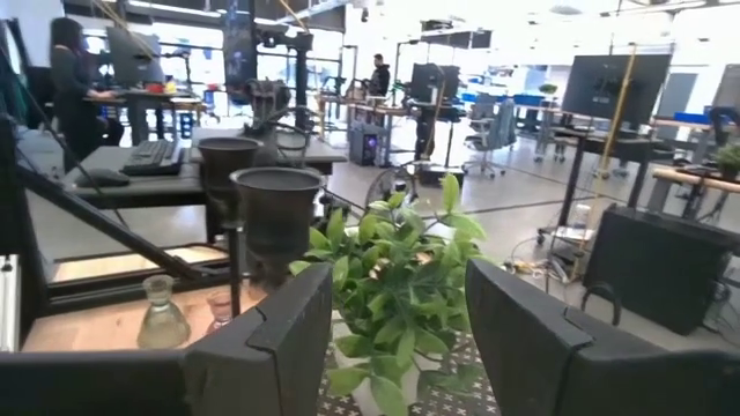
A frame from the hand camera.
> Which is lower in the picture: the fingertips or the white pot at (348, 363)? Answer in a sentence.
In the picture, the white pot at (348, 363) appears lower than the fingertips.
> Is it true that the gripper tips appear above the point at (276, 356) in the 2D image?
Yes.
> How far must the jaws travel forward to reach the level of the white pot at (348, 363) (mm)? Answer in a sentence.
Counting only the direction the gripper points, the white pot at (348, 363) is ahead of the jaw tips by 90 mm.
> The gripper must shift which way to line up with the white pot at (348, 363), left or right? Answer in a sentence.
Measured against the claw, the white pot at (348, 363) lies left.
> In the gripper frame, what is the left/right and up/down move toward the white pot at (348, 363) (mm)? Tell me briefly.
It's 22 mm to the left and 116 mm down.
